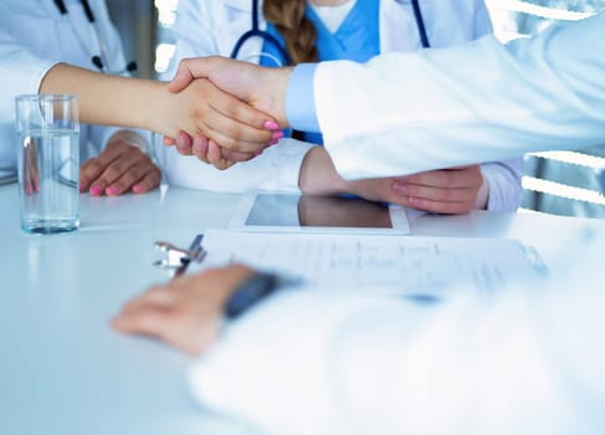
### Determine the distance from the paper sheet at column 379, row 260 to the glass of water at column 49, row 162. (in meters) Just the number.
0.38

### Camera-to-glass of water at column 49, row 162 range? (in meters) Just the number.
1.34

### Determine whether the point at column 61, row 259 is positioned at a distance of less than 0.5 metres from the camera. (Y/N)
N

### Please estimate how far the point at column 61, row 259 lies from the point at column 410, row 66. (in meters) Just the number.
0.40

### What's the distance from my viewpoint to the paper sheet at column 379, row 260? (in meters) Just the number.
1.20

